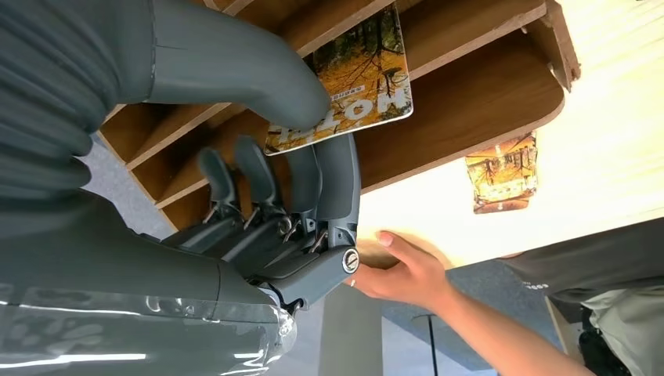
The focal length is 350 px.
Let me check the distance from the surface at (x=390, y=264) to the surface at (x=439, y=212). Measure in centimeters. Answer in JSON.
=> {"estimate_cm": 12.3}
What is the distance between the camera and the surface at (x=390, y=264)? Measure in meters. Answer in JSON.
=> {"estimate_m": 0.474}
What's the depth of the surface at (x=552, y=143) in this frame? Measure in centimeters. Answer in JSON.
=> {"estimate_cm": 30.4}
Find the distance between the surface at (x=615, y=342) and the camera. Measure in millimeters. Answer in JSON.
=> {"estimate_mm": 734}
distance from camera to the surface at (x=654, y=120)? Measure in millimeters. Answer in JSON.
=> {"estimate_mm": 280}
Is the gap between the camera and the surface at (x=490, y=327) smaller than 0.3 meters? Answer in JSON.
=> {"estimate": false}
